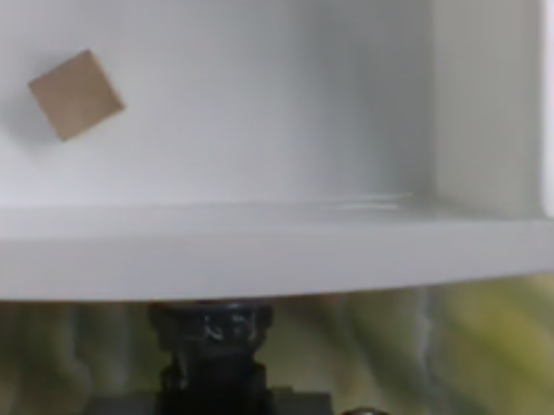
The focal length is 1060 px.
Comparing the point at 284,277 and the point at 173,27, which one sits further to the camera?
the point at 173,27

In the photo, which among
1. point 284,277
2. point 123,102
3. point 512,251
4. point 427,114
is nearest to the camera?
point 284,277

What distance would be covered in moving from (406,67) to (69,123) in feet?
0.351

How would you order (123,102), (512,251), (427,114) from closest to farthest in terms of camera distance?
(512,251)
(123,102)
(427,114)

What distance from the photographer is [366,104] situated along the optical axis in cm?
32.3

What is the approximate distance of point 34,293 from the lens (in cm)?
19.2

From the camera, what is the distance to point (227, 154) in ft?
1.006

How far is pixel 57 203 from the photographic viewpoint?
0.874ft

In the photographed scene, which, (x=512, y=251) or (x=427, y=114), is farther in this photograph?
(x=427, y=114)

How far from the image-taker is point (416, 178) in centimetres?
32.6

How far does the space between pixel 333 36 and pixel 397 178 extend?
0.155 ft

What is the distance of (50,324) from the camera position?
316 mm

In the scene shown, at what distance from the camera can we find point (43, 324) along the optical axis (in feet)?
1.037

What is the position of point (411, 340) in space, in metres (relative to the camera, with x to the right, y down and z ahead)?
(0.040, 0.040, 0.329)

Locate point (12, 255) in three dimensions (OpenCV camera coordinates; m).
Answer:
(-0.048, 0.009, 0.192)

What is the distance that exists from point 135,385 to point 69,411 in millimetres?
21

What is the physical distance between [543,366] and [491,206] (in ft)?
0.341

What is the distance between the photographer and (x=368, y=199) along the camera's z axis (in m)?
0.323

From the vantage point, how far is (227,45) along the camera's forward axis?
0.314 m

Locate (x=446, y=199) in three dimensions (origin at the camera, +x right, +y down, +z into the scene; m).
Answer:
(0.050, -0.003, 0.320)

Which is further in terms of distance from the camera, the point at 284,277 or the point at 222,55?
the point at 222,55

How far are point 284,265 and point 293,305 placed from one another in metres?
0.129

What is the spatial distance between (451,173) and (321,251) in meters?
0.127
